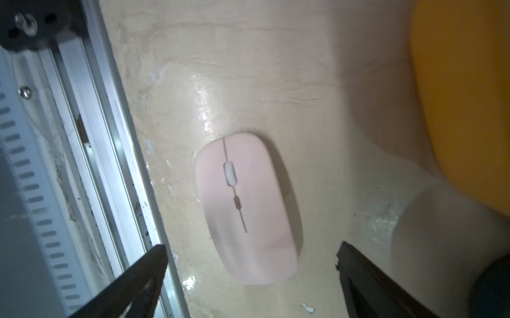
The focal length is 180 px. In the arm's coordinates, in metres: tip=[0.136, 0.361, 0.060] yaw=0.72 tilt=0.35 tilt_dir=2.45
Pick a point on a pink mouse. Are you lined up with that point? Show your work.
Pink mouse: pixel (239, 193)
Going straight down, the gripper lands at: (255, 226)
Offset right in the image ~ -0.012 m
Offset up in the image ~ 0.023 m
Image right, in the arm's axes = (cos(yaw), sin(yaw)) = (cos(0.72), sin(0.72)) = (0.752, 0.659)
Image up, in the arm's axes = (-sin(yaw), cos(yaw)) = (-0.659, 0.752)
Move = offset right * image right + offset up * image up = -0.012 * (0.752, 0.659) + 0.023 * (-0.659, 0.752) = (-0.024, 0.009) m
Target = tip + move = (0.136, 0.361) + (-0.024, 0.009) = (0.112, 0.370) m
Length of the move = sqrt((-0.024)**2 + 0.009**2) = 0.026 m
Lined up (within 0.02 m)? 0.026 >= 0.02, so no
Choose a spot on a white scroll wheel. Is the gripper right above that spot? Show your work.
White scroll wheel: pixel (229, 164)
Going straight down, the gripper lands at: (255, 226)
Offset right in the image ~ -0.020 m
Offset up in the image ~ 0.041 m
Image right, in the arm's axes = (cos(yaw), sin(yaw)) = (cos(0.72), sin(0.72)) = (0.752, 0.659)
Image up, in the arm's axes = (-sin(yaw), cos(yaw)) = (-0.659, 0.752)
Move = offset right * image right + offset up * image up = -0.020 * (0.752, 0.659) + 0.041 * (-0.659, 0.752) = (-0.042, 0.018) m
Target = tip + move = (0.136, 0.361) + (-0.042, 0.018) = (0.094, 0.379) m
Length of the move = sqrt((-0.042)**2 + 0.018**2) = 0.046 m
Lined up (within 0.02 m)? 0.046 >= 0.02, so no
